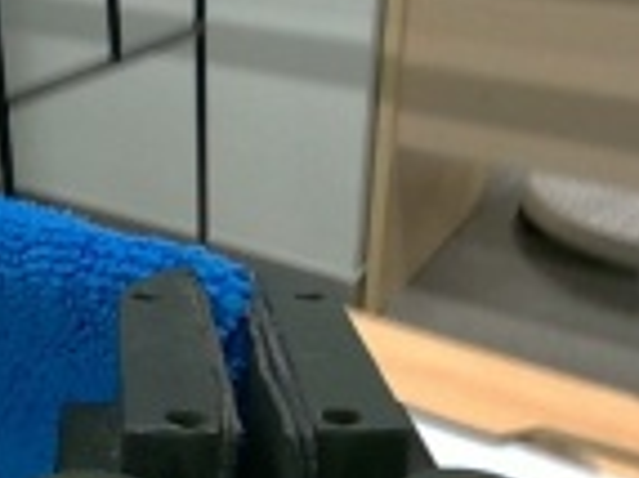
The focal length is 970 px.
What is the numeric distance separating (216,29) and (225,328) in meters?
1.59

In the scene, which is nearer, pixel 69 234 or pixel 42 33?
pixel 69 234

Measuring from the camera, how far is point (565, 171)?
1527mm

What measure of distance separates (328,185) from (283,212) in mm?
106

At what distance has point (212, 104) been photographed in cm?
171.0

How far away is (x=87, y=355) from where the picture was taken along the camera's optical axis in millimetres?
121

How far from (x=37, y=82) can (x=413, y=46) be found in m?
0.77

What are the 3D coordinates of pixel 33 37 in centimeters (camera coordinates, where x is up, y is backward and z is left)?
(39.4, -184.6, 55.7)

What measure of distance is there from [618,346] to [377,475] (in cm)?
171.1

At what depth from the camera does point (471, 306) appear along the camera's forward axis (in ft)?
5.94

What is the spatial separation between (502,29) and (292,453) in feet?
4.80

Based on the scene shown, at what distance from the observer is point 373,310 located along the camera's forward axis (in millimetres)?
1747

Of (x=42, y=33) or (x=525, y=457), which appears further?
(x=42, y=33)

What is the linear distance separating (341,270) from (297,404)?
5.356 ft

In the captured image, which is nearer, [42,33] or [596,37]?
[596,37]

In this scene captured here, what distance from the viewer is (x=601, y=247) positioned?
74.51 inches

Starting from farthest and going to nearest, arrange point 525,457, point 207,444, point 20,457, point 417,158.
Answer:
1. point 417,158
2. point 525,457
3. point 20,457
4. point 207,444

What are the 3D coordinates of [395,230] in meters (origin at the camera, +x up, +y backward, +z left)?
(0.014, -1.723, -0.122)

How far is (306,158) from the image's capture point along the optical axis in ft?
5.45

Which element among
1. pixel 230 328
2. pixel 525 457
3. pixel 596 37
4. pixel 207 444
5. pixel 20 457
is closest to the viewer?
pixel 207 444

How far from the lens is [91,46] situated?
5.862ft

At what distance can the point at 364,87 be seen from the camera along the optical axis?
1569mm

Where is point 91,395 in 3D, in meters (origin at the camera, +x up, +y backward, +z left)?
(-0.020, -0.121, 0.029)
